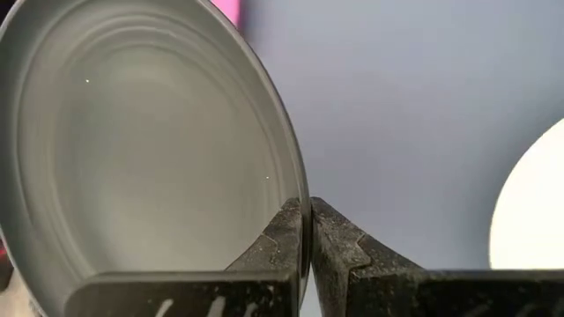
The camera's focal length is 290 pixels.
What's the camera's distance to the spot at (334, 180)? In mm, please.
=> Its depth is about 237 millimetres.
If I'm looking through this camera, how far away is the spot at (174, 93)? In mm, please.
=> Approximately 131 millimetres.
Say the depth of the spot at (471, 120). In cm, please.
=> That's 19 centimetres.
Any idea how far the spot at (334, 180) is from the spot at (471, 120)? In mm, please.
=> It comes to 105 millimetres.
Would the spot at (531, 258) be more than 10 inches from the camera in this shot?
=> No
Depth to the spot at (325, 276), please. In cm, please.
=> It's about 8 centimetres away.
